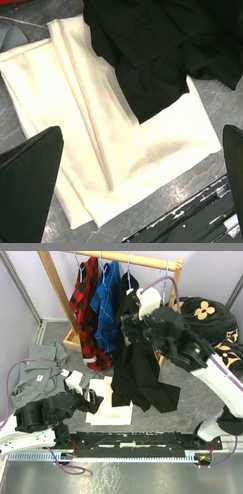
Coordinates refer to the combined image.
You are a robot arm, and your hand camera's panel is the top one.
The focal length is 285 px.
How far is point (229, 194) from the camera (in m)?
0.38
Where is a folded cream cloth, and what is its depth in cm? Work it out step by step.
Position in the image: (105, 132)
Opposite edges: (64, 19), (151, 194)
Size in the image = √((151 - 64)² + (194 - 19)²) = 195 px
True size ≈ 24.7 cm
Depth = focal length × true size / size in the image = 285 × 24.7 / 195 = 36.1 cm
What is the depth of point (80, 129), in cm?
34.7
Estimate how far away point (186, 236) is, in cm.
35.2
